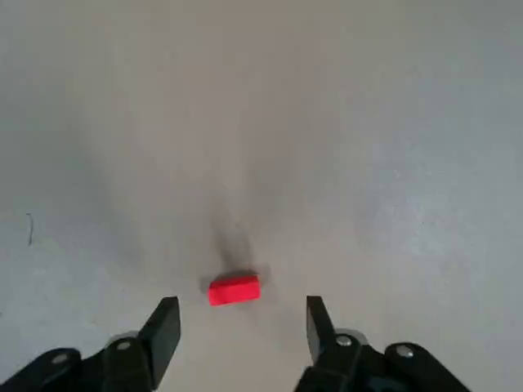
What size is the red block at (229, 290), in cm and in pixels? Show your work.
Actual span ≈ 3.2 cm
Endpoints: (207, 294), (259, 286)
Apparent span = sqrt((259 - 207)^2 + (294 - 286)^2) = 53 px
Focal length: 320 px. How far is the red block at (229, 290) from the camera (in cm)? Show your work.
Depth = focal length * actual span / apparent span = 320 * 3.2 / 53 = 19.3 cm
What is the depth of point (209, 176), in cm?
19.7
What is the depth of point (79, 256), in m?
0.201
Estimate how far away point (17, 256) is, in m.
0.200
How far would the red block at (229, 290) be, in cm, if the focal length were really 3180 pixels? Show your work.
Depth = focal length * actual span / apparent span = 3180 * 3.2 / 53 = 192.0 cm
